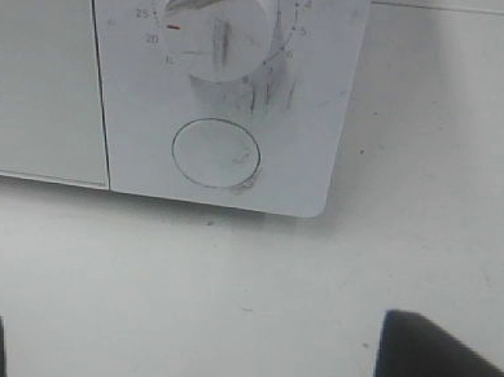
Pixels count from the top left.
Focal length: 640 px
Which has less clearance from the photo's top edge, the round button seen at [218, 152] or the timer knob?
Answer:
the timer knob
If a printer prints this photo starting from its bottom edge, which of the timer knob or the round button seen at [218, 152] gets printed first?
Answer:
the round button
